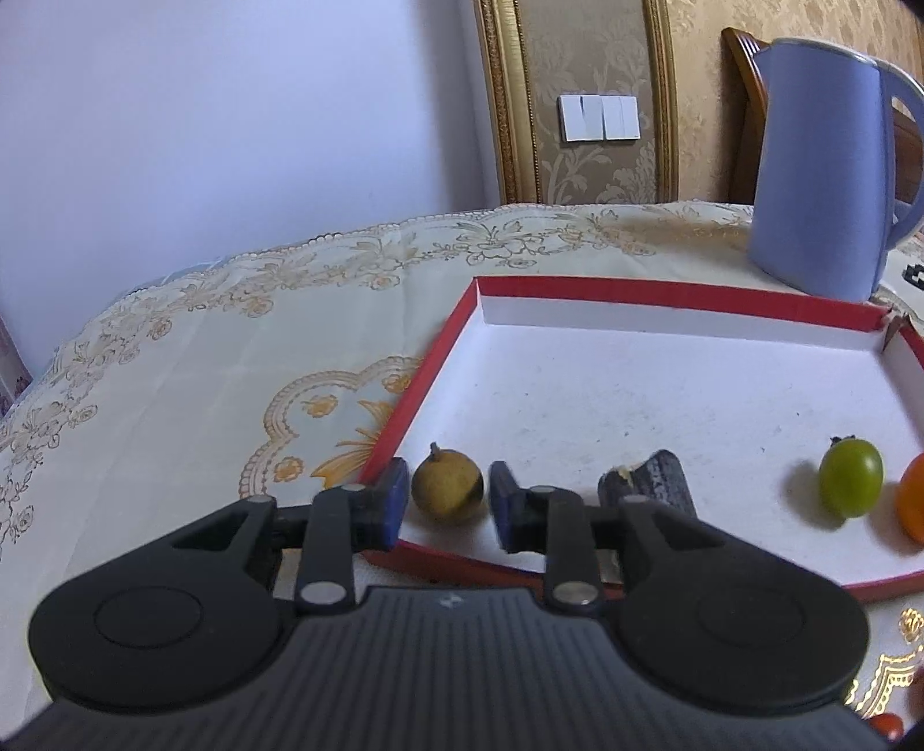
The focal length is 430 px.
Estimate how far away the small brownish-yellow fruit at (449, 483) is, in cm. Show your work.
Actual size ≈ 2.9 cm
Edge pixels: (435, 522), (461, 453)
Size in pixels = √((461 − 435)² + (522 − 453)²) = 74 px
Depth = focal length × actual size ÷ size in pixels = 430 × 2.9 ÷ 74 = 16.9 cm
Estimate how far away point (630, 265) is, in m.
0.34
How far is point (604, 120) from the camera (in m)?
0.67
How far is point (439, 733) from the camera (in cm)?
3.5
